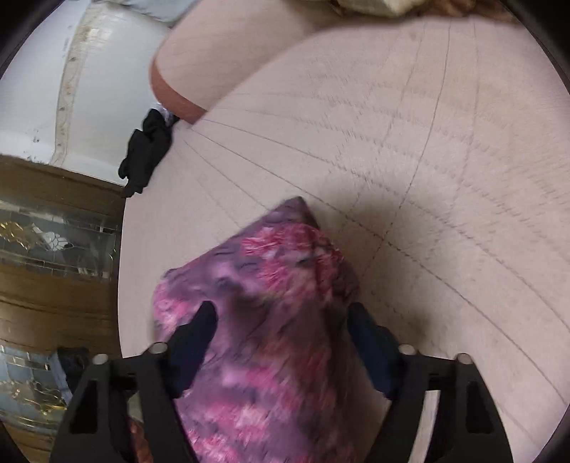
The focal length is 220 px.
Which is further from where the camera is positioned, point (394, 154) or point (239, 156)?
point (239, 156)

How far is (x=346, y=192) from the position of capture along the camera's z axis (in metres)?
0.174

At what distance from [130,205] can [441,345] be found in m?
0.906

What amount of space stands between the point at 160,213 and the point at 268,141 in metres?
0.331

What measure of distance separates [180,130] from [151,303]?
47.7 cm

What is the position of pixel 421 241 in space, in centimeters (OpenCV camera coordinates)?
(9.4, -0.2, 12.7)

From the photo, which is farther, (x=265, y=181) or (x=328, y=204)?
(x=265, y=181)

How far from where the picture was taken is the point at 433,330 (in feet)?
0.360

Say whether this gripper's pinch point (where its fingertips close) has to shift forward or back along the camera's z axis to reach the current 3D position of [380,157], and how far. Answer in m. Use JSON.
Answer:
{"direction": "forward", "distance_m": 0.028}

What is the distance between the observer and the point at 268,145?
252mm

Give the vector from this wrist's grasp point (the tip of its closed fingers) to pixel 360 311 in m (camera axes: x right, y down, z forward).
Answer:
(0.036, -0.005, -0.033)

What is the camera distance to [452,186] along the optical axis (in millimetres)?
116

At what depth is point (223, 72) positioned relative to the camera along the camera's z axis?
1.161ft

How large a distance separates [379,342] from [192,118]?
1.951 feet

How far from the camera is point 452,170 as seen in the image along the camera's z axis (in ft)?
0.382

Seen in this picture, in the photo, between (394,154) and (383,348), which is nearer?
(383,348)

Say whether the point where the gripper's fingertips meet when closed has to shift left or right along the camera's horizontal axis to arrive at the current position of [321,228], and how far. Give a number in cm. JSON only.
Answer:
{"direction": "right", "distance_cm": 3.2}

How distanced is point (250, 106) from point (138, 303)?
0.521m

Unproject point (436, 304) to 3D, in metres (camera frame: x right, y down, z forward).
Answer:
(0.100, 0.039, 0.112)

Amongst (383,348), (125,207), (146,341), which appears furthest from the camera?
(125,207)

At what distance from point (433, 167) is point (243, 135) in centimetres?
26.1

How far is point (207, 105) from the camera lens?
17.02 inches

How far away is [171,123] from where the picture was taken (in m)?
0.514

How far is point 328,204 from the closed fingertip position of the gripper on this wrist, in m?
0.096

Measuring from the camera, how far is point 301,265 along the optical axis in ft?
0.419

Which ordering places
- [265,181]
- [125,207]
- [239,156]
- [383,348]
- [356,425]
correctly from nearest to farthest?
1. [383,348]
2. [356,425]
3. [265,181]
4. [239,156]
5. [125,207]

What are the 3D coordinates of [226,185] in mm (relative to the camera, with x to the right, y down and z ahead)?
(-76, -81, 290)
